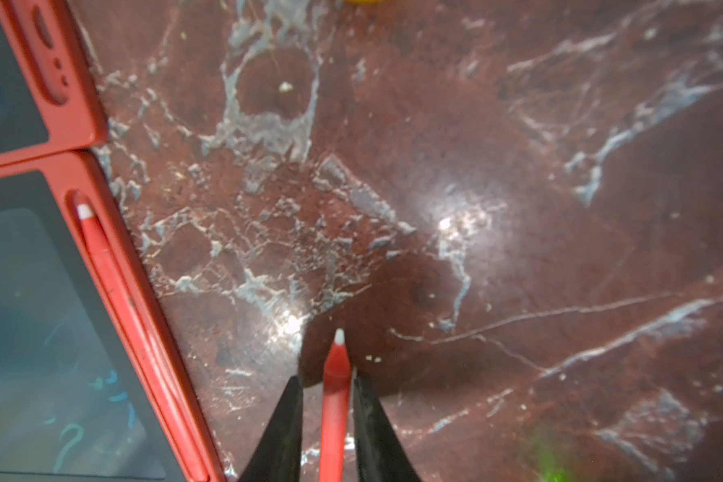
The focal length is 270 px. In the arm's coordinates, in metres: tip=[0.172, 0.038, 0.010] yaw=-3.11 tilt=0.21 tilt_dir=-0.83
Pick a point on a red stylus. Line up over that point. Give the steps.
Red stylus: pixel (337, 372)
Where the gripper would land: (328, 390)
Gap right in the image: about 0.003 m
Gap up in the image: about 0.012 m
Image right, in the arm's axes = (cos(yaw), sin(yaw)) = (cos(-3.11), sin(-3.11)) = (-1.000, -0.032)
Image up, in the arm's axes = (-sin(yaw), cos(yaw)) = (0.032, -1.000)
Move = gap right * image right + gap up * image up = 0.003 * (-1.000, -0.032) + 0.012 * (0.032, -1.000) = (-0.003, -0.012) m
New position = tip + move = (0.172, 0.038) + (-0.003, -0.012) = (0.169, 0.026) m
Distance to move = sqrt((-0.003)^2 + (-0.012)^2) = 0.012 m
Lined up before the move (within 0.02 m)? 0.012 < 0.02, so yes
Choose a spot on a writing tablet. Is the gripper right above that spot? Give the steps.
Writing tablet: pixel (66, 394)
Where the gripper would land: (328, 390)
Gap right in the image: about -0.112 m
Gap up in the image: about -0.018 m
Image right, in the arm's axes = (cos(yaw), sin(yaw)) = (cos(-3.11), sin(-3.11)) = (-1.000, -0.032)
Image up, in the arm's axes = (-sin(yaw), cos(yaw)) = (0.032, -1.000)
Move = gap right * image right + gap up * image up = -0.112 * (-1.000, -0.032) + (-0.018) * (0.032, -1.000) = (0.111, 0.022) m
New position = tip + move = (0.172, 0.038) + (0.111, 0.022) = (0.283, 0.060) m
Distance to move = sqrt(0.111^2 + 0.022^2) = 0.113 m
Lined up (within 0.02 m)? 0.113 >= 0.02, so no
